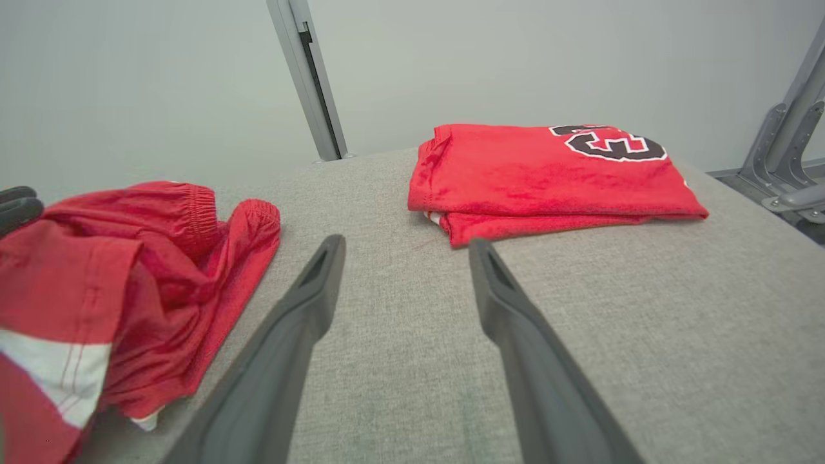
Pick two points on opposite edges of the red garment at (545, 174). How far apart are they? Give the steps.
Real span ≈ 21.0 cm
Edge pixels: (410, 190), (670, 161)
Apparent span = √((670 − 410)² + (190 − 161)²) = 262 px
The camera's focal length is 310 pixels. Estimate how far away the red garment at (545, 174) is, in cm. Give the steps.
Distance from the camera = focal length × real span ÷ apparent span = 310 × 21.0 ÷ 262 = 24.8 cm
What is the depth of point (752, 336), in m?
0.155
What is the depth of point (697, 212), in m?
0.219
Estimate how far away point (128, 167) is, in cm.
67.7
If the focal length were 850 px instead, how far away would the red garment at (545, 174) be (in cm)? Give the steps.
Distance from the camera = focal length × real span ÷ apparent span = 850 × 21.0 ÷ 262 = 68.1 cm
